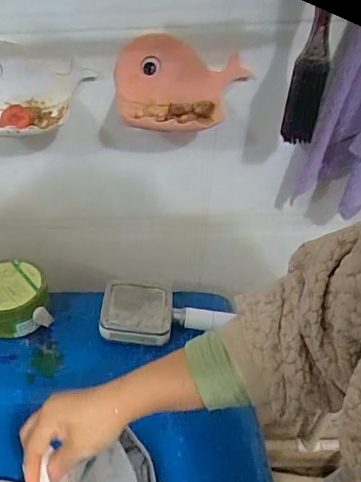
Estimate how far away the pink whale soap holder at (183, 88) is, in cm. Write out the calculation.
Opposite edges: (114, 77), (252, 77)
Physical span ~ 16.6 cm
Span in the image = 252 - 114 = 138 px
Focal length ~ 470 px
Depth = focal length * physical span / span in the image = 470 * 16.6 / 138 = 56.5 cm
